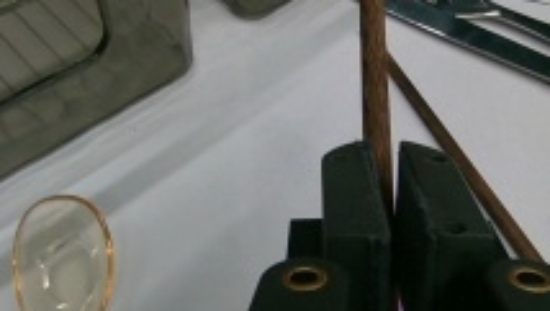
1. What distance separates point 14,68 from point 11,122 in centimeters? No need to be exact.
5cm
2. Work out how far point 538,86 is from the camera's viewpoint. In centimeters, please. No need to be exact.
23cm
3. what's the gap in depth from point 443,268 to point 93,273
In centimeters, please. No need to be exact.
10cm
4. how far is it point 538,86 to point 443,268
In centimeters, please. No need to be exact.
19cm
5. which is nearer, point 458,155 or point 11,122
point 11,122
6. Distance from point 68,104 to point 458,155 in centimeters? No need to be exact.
14cm
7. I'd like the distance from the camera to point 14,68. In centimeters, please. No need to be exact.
22cm
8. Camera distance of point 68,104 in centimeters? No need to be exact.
19cm
